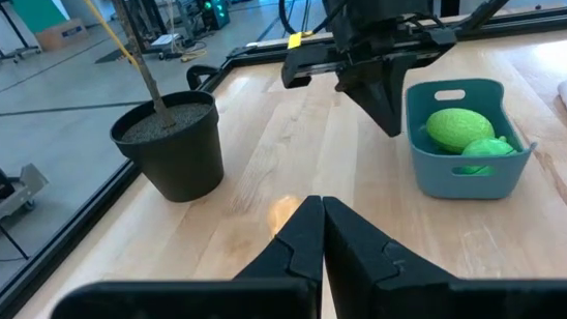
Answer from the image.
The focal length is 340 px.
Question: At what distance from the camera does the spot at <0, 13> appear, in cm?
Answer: 506.6 cm

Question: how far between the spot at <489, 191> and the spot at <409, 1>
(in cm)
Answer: 18.3 cm

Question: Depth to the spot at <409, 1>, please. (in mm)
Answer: 277 mm

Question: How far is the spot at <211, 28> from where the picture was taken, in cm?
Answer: 464.5 cm

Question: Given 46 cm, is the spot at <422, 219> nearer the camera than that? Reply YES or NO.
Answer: YES

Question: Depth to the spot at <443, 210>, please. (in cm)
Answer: 31.1 cm

